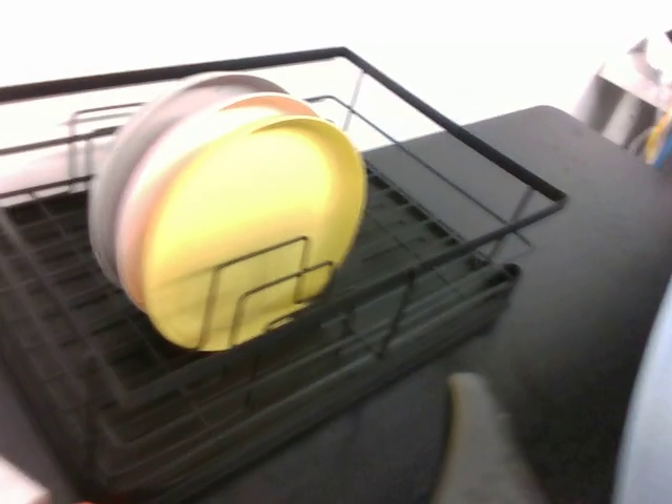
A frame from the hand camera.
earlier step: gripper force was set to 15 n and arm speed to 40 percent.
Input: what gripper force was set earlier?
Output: 15 n
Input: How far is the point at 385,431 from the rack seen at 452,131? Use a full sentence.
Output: The distance from the point at 385,431 to the rack seen at 452,131 is 31.1 centimeters.
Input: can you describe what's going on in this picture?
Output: a black wire dish rack sits on a dark surface with a few round plates standing upright in it, the front one yellow. the background is bright white, and there are some blurry items off to the right. parts of what looks like a gripper show at the bottom and right edges.
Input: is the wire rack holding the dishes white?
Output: no, the wire rack is black.
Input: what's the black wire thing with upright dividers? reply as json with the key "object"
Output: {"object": "dish rack"}
